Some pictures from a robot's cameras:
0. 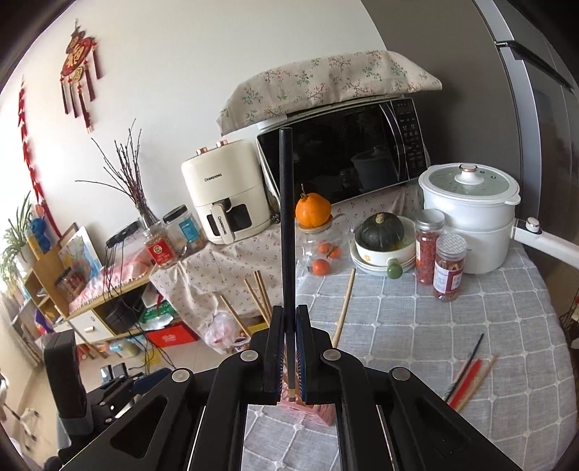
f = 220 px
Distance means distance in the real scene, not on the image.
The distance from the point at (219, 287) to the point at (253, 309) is thirteen centimetres.
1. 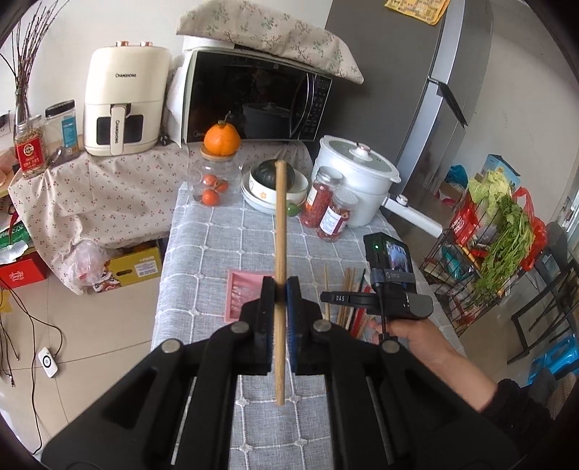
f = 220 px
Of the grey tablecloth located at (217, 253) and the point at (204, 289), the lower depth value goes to the point at (204, 289).
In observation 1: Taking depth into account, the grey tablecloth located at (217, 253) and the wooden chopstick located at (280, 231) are twenty-nine centimetres apart.
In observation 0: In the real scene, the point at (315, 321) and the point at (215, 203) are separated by forty-one centimetres, point to point.
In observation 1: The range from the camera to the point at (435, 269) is fifty-eight centimetres.
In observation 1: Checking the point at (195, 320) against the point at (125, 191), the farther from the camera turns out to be the point at (125, 191).
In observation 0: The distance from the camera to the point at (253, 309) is sixty-nine centimetres.
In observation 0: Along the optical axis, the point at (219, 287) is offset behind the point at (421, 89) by thirty-one centimetres.
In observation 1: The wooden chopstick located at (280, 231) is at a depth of fourteen centimetres.
